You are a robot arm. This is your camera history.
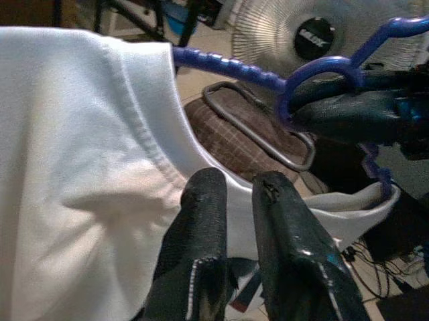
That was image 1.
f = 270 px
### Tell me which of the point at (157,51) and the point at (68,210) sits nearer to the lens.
The point at (157,51).

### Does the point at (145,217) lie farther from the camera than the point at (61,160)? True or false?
True.

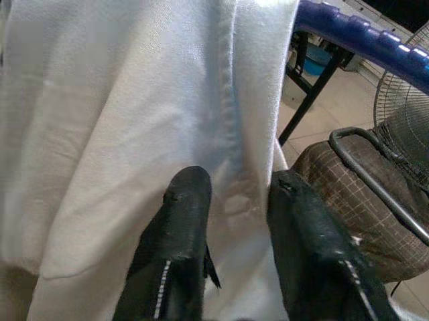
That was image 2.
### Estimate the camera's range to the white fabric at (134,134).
10.3cm.

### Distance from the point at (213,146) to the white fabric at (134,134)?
3.1cm.

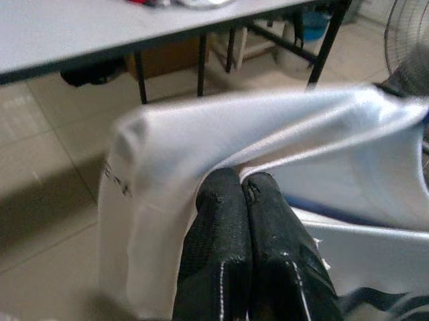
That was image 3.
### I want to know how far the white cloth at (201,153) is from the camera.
9.5cm.

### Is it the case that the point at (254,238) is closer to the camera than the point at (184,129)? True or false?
True.

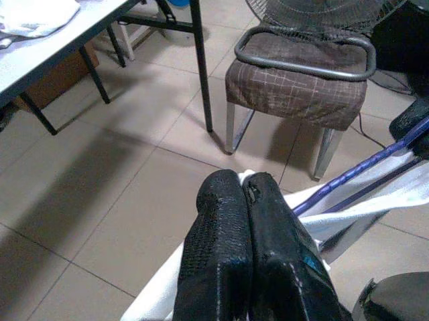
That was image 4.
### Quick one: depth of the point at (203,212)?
7.2cm.

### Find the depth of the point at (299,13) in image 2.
8.1cm.

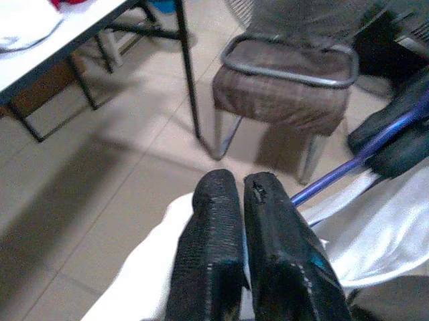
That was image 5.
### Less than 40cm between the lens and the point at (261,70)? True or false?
False.

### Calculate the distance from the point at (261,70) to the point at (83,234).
87.0cm.

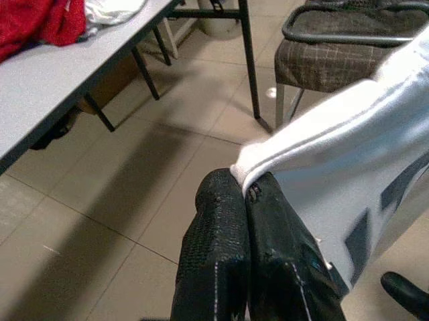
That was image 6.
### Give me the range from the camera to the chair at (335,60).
81.7cm.

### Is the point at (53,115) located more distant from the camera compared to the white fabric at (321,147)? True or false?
True.

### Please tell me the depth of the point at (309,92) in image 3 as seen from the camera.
9.9cm.

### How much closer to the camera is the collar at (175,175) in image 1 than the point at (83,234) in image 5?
88.6cm.

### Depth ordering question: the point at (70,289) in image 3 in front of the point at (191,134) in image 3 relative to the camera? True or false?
False.

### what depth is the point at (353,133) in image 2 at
94.7cm.

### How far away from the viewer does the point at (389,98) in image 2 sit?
74.0cm.

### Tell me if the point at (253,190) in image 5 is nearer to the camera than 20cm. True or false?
True.

